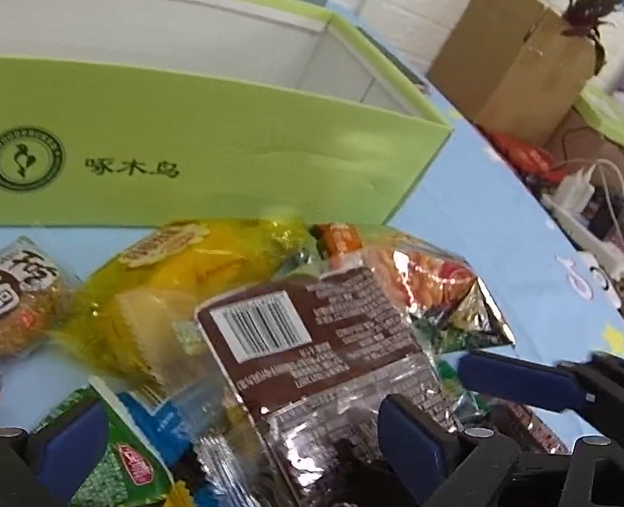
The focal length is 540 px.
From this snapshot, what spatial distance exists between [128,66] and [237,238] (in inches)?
3.32

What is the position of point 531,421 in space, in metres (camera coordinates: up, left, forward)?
(-0.088, -0.121, 0.264)

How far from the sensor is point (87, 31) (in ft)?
1.060

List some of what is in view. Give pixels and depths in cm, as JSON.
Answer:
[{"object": "yellow packet", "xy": [165, 289], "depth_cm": 18.2}, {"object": "barcode", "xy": [261, 326], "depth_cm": 17.2}, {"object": "open green box", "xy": [165, 167], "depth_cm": 24.7}]

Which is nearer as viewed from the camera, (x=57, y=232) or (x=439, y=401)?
(x=439, y=401)

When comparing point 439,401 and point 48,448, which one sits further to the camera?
point 439,401

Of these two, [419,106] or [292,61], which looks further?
[292,61]

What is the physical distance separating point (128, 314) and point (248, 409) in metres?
0.054

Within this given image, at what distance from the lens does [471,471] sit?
0.285 feet

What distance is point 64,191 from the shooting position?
23.0 centimetres

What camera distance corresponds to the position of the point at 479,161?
1.869 ft

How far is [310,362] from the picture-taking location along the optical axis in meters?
0.170

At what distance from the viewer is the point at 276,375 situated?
6.35 inches

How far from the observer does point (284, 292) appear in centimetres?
18.7

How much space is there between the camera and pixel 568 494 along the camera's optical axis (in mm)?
74

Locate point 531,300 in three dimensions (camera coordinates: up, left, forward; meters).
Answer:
(-0.036, -0.179, 0.412)

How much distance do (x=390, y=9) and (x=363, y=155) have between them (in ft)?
2.226

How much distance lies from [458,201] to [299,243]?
27.3cm
